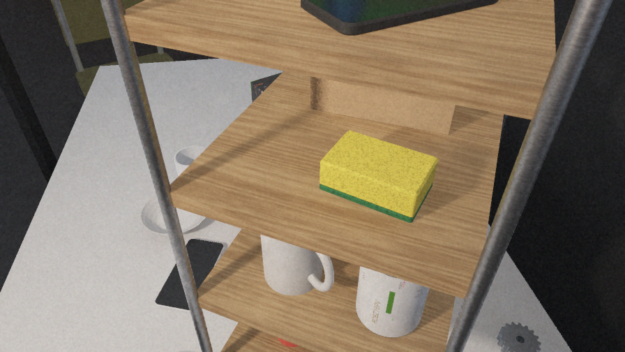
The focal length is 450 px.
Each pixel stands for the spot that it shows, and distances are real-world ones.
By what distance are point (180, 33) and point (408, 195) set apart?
21.4 centimetres

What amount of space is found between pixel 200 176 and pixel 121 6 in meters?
0.174

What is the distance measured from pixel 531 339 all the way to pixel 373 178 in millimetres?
462

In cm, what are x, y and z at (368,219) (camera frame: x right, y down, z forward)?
(4.9, 3.8, 39.1)

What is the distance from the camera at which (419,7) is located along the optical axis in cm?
30.4

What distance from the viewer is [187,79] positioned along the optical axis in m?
1.319

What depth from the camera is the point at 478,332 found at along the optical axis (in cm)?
69.2

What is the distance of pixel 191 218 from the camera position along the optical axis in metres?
0.871

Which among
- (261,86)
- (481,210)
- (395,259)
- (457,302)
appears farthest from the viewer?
(261,86)

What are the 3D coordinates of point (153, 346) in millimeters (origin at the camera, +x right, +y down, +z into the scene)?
(-239, 255, 670)

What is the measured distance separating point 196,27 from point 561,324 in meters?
0.985

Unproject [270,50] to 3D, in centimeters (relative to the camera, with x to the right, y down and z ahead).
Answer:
(-2.6, -7.9, 28.2)

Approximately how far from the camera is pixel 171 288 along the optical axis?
2.431 ft

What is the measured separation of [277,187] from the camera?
423mm

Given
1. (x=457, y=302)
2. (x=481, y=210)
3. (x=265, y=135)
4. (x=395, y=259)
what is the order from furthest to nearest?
(x=457, y=302)
(x=265, y=135)
(x=481, y=210)
(x=395, y=259)

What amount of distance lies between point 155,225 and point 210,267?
16.0 centimetres

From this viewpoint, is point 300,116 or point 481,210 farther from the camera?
point 300,116

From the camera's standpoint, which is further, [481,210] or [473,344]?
[473,344]

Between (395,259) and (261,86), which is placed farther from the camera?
(261,86)

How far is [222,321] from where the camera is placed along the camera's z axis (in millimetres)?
703

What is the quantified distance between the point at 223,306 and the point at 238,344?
0.171 meters

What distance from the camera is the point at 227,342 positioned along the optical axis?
656 mm

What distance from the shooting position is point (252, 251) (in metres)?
0.577
